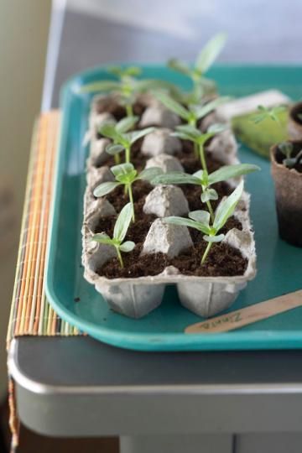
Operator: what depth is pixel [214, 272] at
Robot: About 656 millimetres
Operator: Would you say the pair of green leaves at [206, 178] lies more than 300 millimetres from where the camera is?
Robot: Yes
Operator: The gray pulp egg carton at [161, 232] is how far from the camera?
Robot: About 679 millimetres
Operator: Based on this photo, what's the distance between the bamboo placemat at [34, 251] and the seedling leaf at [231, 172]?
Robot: About 151 millimetres
